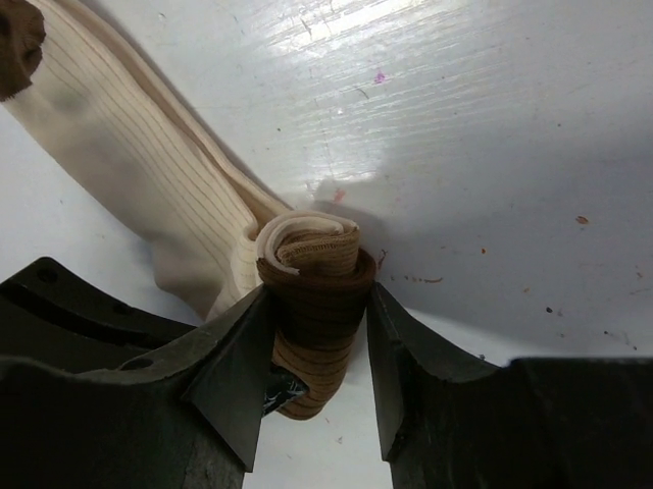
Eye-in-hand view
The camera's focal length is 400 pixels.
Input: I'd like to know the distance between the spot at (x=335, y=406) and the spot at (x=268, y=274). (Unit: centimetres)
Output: 10.4 centimetres
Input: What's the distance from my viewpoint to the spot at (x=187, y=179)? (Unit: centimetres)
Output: 16.3 centimetres
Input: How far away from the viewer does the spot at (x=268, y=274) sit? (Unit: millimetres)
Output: 131 millimetres
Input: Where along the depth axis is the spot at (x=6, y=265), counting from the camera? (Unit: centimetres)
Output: 32.7 centimetres
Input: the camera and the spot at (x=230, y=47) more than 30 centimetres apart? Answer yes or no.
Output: No
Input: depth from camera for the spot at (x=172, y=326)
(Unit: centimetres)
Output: 16.8 centimetres
